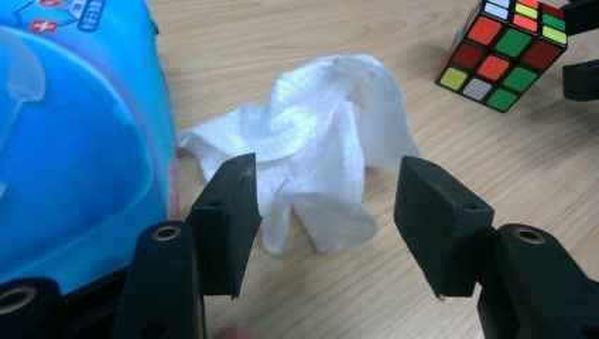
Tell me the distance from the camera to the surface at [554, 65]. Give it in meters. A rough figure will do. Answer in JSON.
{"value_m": 0.28}
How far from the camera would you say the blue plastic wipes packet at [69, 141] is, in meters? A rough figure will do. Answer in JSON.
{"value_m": 0.08}
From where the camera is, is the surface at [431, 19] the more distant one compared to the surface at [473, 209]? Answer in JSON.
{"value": true}
